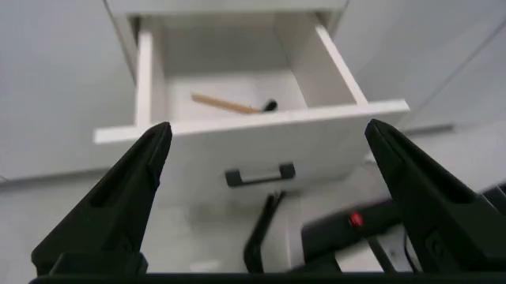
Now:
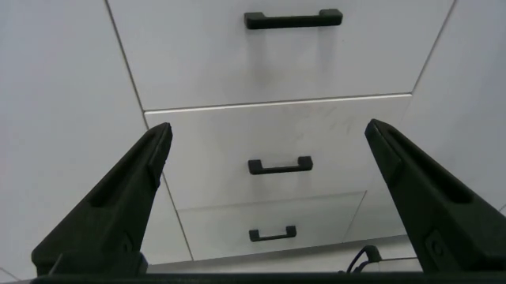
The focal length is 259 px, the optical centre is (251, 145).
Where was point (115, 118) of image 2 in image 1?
[88, 31]
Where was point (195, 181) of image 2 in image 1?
[165, 93]
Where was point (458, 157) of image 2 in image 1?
[380, 74]
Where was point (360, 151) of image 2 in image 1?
[302, 67]
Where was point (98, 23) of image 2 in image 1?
out of view
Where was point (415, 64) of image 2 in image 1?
out of view
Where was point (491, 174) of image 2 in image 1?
[405, 90]
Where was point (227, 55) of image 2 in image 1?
out of view
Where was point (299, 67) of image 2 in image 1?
out of view
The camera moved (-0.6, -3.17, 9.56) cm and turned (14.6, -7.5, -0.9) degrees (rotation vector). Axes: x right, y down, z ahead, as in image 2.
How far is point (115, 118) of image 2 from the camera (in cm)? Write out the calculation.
Same point in image 1: (88, 31)
Lens distortion: small
Without the rotation = (88, 31) rotated by (-14.6, 7.5, 0.9) degrees = (142, 106)
Parallax in x = 142 - 115 = 27 px
Pixels from centre = 142 - 251 = -109 px
Depth = (focal length * move right - pixels from centre * move ahead) / parallax = (259 * (-0.6) - (-109) * 9.56) / 27 = (-155.4 - (-1042.04)) / 27 = 886.64 / 27 = 32.8 cm
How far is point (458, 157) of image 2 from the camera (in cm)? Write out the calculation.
Same point in image 1: (380, 74)
Lens distortion: small
Without the rotation = (380, 74) rotated by (-14.6, 7.5, 0.9) degrees = (420, 141)
Parallax in x = 420 - 458 = -38 px
Pixels from centre = 420 - 251 = 169 px
Depth = (focal length * move right - pixels from centre * move ahead) / parallax = (259 * (-0.6) - 169 * 9.56) / (-38) = (-155.4 - 1615.64) / (-38) = -1771.04 / (-38) = 46.6 cm
